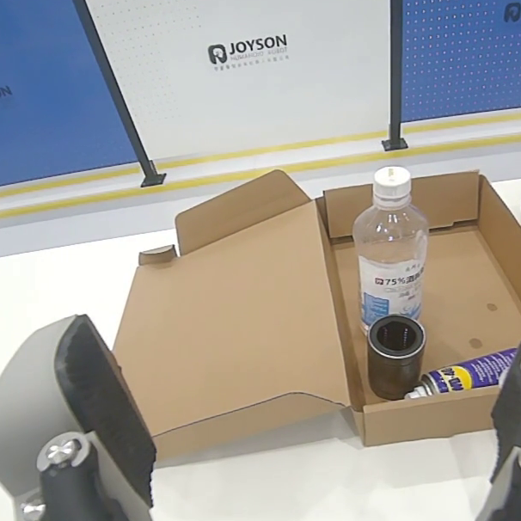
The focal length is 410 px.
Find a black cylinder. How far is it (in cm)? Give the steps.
Pixel: (397, 340)
Edge pixels: (368, 357), (421, 357)
Size in pixels = 421 - 368 = 53 px
Physical size ≈ 4.5 cm
Depth = focal length * physical size / size in pixels = 410 * 4.5 / 53 = 34.8 cm
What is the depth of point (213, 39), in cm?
200.7
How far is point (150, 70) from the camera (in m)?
2.090
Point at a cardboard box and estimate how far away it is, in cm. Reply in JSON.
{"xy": [241, 336], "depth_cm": 42.0}
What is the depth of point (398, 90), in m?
2.222
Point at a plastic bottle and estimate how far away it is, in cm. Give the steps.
Pixel: (389, 232)
Edge pixels: (356, 251), (427, 244)
Size in pixels = sqrt((427 - 356)^2 + (251 - 244)^2) = 71 px
Physical size ≈ 6.1 cm
Depth = focal length * physical size / size in pixels = 410 * 6.1 / 71 = 35.2 cm
